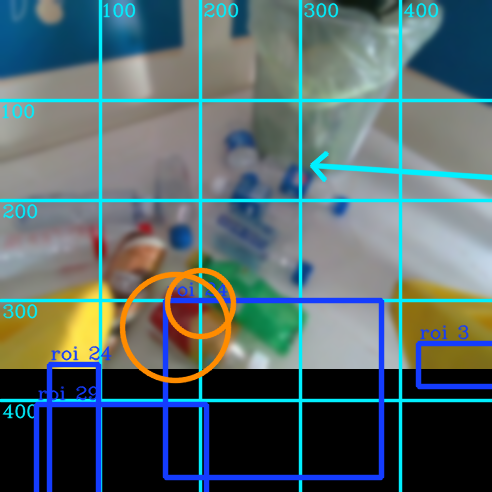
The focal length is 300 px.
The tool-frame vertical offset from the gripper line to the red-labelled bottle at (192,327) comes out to 196 mm down.
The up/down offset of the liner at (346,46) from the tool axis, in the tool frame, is 65 mm up.
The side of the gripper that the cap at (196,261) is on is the left.
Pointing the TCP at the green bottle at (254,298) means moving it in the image down.
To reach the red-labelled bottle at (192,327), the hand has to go left.
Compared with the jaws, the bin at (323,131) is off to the right.
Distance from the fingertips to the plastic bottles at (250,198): 351 mm.
